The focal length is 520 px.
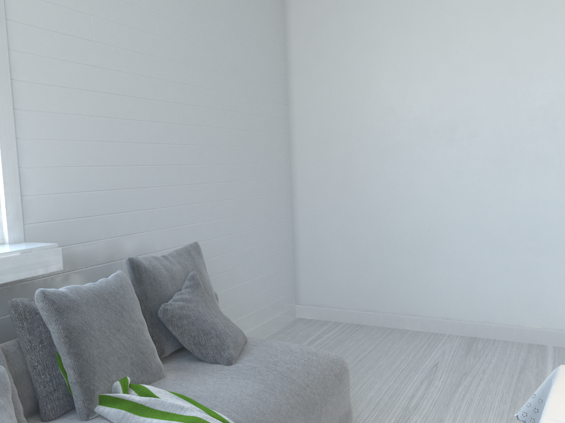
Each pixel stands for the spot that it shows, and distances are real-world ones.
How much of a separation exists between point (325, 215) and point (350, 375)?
1.79m

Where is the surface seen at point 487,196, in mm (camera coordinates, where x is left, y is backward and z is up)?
(-1753, -4459, 130)

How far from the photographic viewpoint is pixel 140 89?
343 cm

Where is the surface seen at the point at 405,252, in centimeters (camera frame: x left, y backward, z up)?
(-115, -484, -38)

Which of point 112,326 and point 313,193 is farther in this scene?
point 313,193

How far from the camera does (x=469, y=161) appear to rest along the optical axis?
4.51m

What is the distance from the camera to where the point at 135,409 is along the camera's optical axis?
2.12 metres

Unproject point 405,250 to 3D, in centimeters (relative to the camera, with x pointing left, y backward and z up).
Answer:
(-114, -484, -36)

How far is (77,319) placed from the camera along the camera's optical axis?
223 centimetres

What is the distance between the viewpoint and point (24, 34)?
8.82 ft

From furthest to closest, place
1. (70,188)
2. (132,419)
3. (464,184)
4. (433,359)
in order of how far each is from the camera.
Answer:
(464,184) > (433,359) > (70,188) > (132,419)

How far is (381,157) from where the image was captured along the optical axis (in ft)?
16.0

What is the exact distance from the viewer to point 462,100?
449cm

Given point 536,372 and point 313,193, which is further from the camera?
point 313,193

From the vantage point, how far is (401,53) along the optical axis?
4.70 metres

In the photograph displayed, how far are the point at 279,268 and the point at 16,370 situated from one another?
3.16m

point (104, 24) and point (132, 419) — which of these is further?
point (104, 24)

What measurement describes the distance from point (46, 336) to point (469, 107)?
12.2 ft

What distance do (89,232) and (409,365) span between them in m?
2.54

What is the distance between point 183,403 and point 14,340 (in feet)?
2.63

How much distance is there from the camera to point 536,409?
2063mm

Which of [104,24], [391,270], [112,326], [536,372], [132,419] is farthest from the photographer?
[391,270]

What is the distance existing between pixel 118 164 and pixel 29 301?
118 cm
